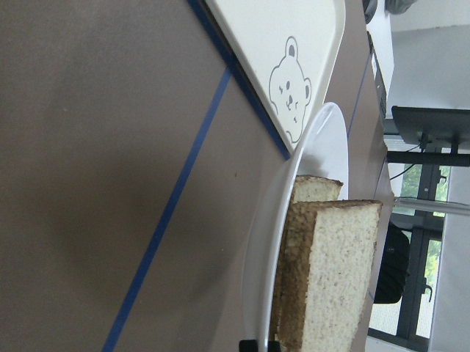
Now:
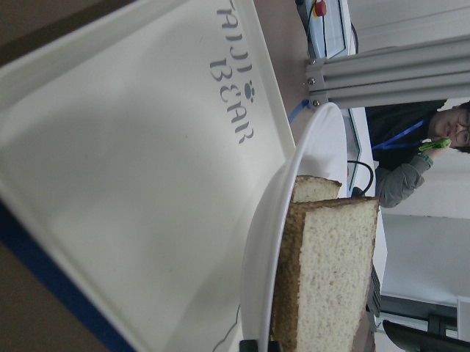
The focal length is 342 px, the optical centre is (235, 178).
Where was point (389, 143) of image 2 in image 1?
out of view
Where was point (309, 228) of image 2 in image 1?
moved
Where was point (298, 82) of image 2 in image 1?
out of view
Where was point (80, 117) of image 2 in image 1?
out of view
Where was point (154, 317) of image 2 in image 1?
[231, 25]
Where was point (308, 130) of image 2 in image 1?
moved
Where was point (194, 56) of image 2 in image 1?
out of view
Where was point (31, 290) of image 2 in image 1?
out of view
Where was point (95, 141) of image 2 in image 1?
out of view
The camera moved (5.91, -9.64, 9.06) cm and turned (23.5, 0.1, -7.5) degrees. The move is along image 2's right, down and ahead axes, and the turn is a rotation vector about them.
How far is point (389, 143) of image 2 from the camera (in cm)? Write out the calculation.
In image 1: out of view, so can't triangulate
Depth ≈ 142.7 cm
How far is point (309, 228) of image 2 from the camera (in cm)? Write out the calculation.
In image 1: it moved, so can't triangulate
Depth ≈ 17.0 cm
